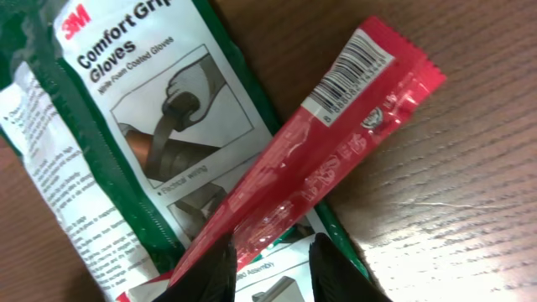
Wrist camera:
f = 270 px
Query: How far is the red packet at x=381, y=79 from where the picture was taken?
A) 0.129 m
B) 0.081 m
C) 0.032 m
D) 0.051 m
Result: B) 0.081 m
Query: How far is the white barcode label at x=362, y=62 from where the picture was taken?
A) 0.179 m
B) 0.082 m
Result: B) 0.082 m
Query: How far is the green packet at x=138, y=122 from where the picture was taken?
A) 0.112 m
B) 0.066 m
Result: A) 0.112 m
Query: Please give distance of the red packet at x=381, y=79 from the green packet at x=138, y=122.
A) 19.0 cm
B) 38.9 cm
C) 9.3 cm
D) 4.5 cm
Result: C) 9.3 cm
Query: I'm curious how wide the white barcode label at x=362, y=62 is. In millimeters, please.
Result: 12 mm
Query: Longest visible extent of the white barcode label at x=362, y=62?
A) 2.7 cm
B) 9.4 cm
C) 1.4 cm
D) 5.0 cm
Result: A) 2.7 cm
